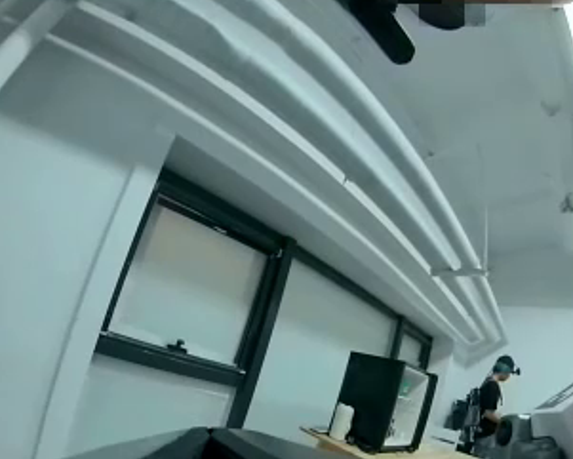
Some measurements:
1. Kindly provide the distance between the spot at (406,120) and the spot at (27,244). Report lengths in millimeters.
2831 millimeters
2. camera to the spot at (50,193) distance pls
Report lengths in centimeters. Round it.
76 centimeters
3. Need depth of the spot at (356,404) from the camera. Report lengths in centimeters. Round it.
141 centimeters
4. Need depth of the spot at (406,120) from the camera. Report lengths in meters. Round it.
2.57 meters
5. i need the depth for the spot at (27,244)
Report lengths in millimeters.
675 millimeters
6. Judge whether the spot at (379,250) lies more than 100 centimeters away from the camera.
yes
